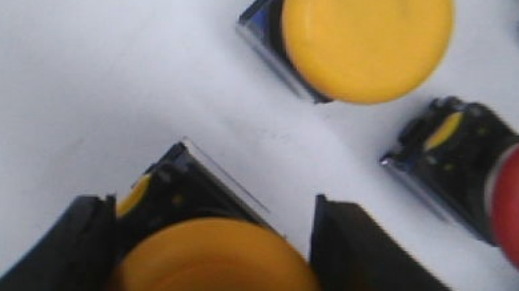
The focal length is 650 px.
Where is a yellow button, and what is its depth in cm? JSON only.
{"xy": [369, 3], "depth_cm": 14.4}
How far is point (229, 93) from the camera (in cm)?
21.8
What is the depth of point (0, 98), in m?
0.21
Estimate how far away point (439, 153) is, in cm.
18.6
